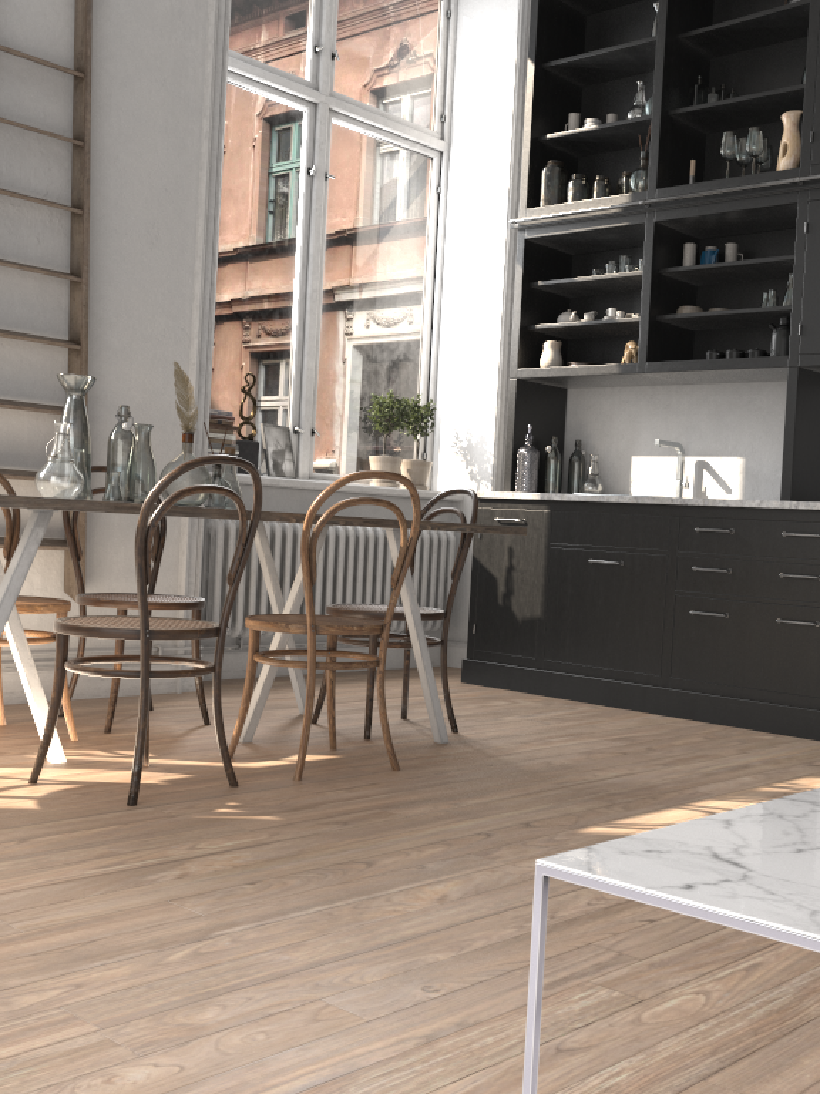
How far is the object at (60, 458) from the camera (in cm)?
361.9
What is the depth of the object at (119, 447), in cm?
390.7
